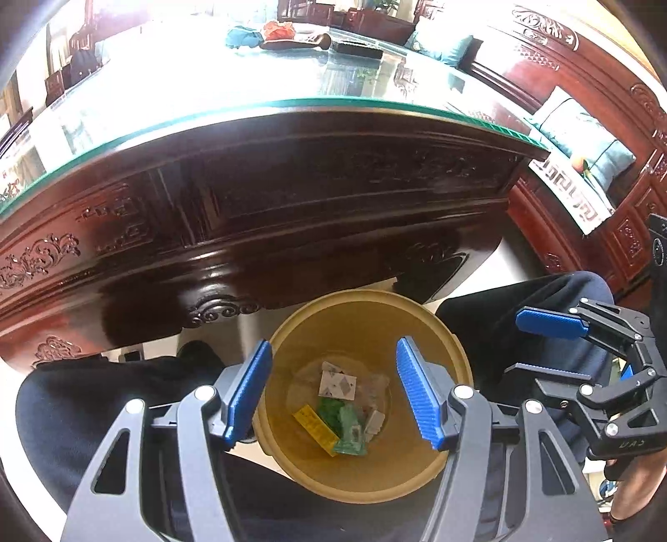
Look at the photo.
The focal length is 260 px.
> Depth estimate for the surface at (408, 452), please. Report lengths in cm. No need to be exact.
32 cm
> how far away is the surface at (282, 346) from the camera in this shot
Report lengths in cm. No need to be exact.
31 cm
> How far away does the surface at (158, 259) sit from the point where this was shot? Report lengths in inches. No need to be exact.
8 in
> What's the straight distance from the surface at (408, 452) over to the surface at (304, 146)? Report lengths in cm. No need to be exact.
42 cm
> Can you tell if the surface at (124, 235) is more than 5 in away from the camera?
yep
